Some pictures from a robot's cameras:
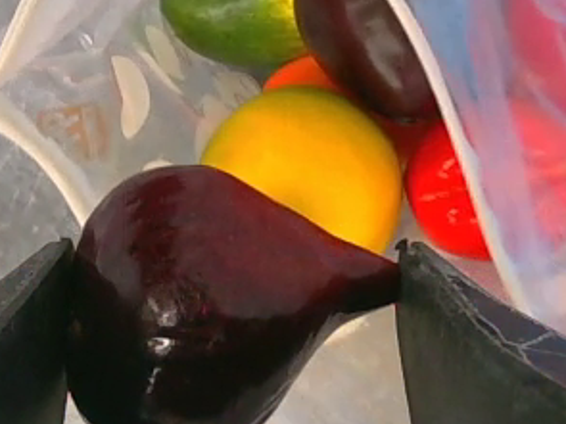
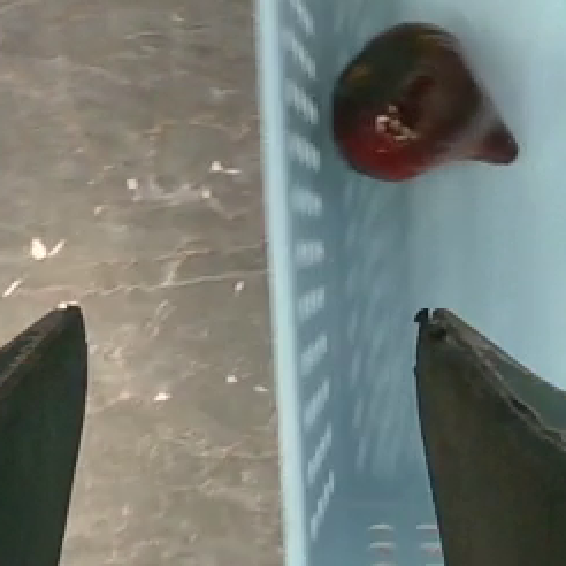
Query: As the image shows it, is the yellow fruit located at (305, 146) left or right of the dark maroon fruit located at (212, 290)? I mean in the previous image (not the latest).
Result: Right
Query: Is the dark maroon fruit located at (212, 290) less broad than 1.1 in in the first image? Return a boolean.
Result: False
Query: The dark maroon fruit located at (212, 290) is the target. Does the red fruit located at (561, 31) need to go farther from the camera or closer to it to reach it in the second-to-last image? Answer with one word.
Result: Closer
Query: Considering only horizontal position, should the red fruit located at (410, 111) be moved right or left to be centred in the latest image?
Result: Left
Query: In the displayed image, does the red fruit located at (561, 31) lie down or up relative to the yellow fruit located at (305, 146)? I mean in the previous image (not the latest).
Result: Up
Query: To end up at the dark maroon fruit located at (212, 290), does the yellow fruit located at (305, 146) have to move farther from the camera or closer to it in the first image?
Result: Closer
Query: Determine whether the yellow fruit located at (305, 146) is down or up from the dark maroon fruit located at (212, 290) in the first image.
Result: Up
